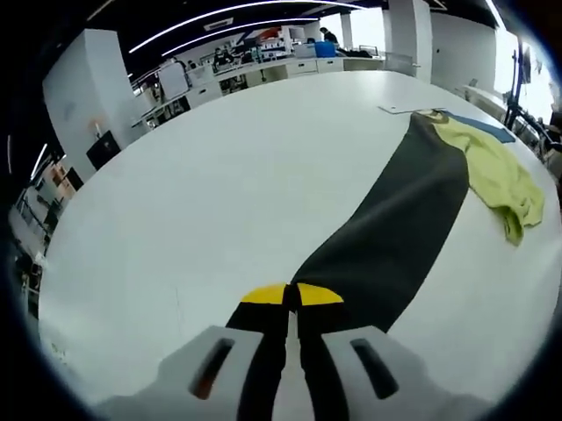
> depth from camera for the white counter near (219, 175)
Reply in plain English.
The white counter near (219, 175) lies at roughly 0.254 metres from the camera.
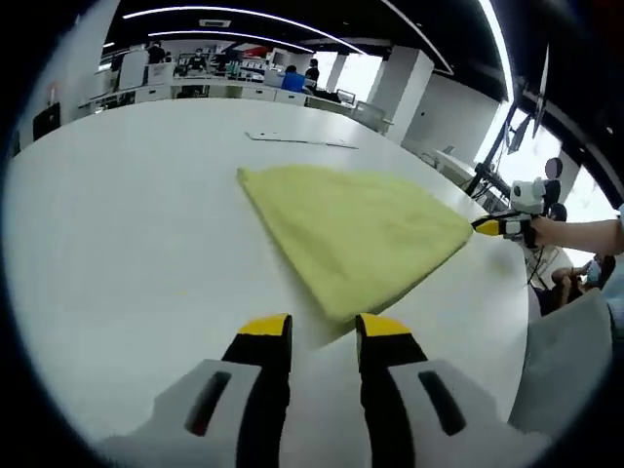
> depth from camera for the spot at (217, 90)
Reply in plain English.
The spot at (217, 90) lies at roughly 3.063 metres from the camera.
